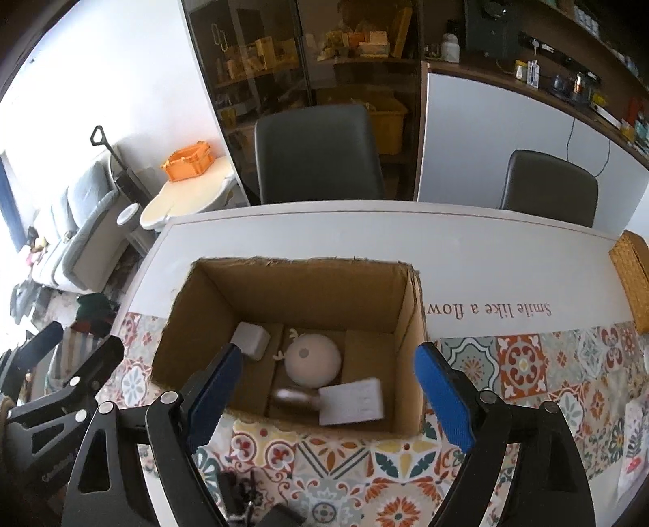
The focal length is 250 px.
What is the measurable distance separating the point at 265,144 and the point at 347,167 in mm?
272

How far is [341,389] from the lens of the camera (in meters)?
0.274

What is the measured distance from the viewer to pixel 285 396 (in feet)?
0.867

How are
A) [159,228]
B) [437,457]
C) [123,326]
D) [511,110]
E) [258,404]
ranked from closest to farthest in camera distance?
[437,457] < [258,404] < [123,326] < [511,110] < [159,228]

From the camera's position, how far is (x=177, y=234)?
21.12 inches

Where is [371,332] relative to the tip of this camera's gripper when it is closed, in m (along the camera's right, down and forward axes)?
(0.057, 0.035, 0.197)

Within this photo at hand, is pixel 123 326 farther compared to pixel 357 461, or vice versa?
pixel 123 326

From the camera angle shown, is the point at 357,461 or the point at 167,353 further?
the point at 357,461

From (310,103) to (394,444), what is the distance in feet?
3.411

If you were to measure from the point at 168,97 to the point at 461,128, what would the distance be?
157.3cm

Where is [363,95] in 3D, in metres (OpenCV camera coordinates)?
(0.141, -0.740, 0.805)

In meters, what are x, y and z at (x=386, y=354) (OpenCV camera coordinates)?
(0.075, 0.097, 0.309)

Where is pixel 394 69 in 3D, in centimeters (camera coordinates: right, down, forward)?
(25.6, -80.8, 68.3)

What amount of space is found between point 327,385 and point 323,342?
0.185 ft

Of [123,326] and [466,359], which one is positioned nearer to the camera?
[466,359]

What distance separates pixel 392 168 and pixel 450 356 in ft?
3.251

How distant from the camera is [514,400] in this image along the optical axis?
245 mm

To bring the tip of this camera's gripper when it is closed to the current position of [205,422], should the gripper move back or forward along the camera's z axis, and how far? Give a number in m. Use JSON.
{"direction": "back", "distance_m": 0.061}

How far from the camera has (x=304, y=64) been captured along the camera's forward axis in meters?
0.667

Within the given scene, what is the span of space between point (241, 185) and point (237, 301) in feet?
3.374

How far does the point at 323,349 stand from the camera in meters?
0.297

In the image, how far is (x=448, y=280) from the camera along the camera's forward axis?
1.219ft

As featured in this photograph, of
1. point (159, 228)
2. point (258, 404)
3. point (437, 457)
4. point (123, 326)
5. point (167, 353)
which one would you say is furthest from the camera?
point (159, 228)

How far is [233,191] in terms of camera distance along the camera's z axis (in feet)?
3.978

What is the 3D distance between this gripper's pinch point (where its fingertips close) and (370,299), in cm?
13.9

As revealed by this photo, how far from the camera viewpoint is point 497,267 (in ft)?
1.216

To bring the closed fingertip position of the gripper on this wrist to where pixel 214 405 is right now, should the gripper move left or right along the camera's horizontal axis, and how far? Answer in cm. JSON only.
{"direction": "left", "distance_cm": 4.4}
